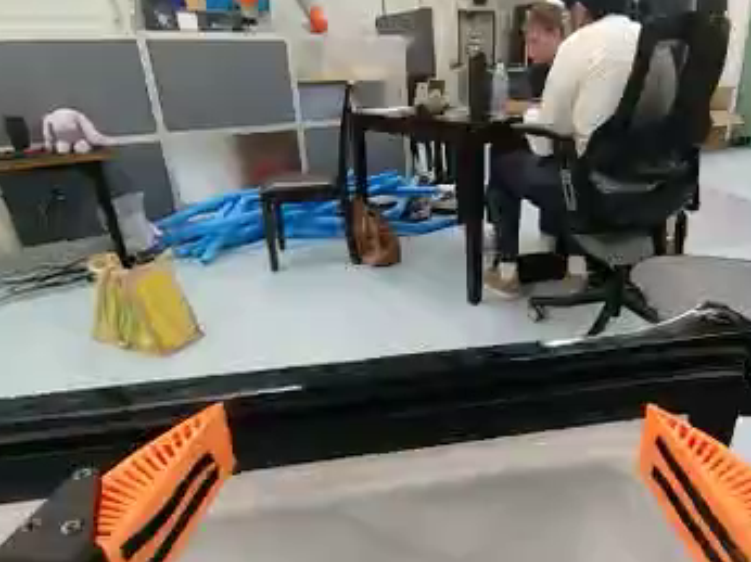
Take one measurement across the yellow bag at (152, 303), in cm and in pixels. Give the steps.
Real span ≈ 34.3 cm
Edge pixels: (96, 303), (187, 303)
Apparent span = 187 - 96 = 91 px
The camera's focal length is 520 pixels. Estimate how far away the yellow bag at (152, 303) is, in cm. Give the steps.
Depth = focal length × real span / apparent span = 520 × 34.3 / 91 = 196.0 cm
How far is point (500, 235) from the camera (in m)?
2.361
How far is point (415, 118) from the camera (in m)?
2.422
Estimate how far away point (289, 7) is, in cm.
379.6
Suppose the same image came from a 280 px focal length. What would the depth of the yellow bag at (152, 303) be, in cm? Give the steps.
Depth = focal length × real span / apparent span = 280 × 34.3 / 91 = 105.5 cm
